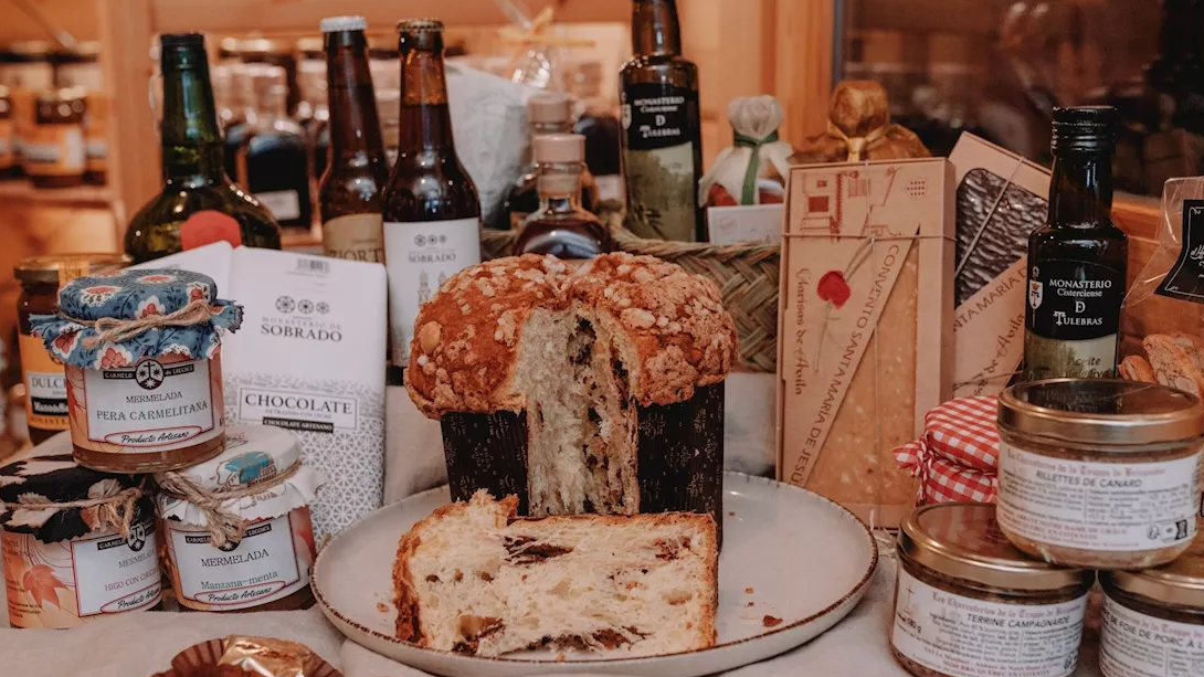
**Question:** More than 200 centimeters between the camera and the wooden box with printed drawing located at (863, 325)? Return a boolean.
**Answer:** false

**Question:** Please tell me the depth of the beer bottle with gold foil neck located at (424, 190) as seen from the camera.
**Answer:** 100.6 centimeters

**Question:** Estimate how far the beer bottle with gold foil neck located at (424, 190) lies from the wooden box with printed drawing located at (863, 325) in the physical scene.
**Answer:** 27.1 centimeters

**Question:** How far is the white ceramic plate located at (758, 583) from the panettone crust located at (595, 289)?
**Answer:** 17.2 centimeters

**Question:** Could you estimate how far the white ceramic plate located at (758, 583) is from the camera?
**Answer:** 87.1 centimeters

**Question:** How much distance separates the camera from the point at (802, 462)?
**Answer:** 99.0 centimeters

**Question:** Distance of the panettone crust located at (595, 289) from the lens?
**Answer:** 86.7 centimeters

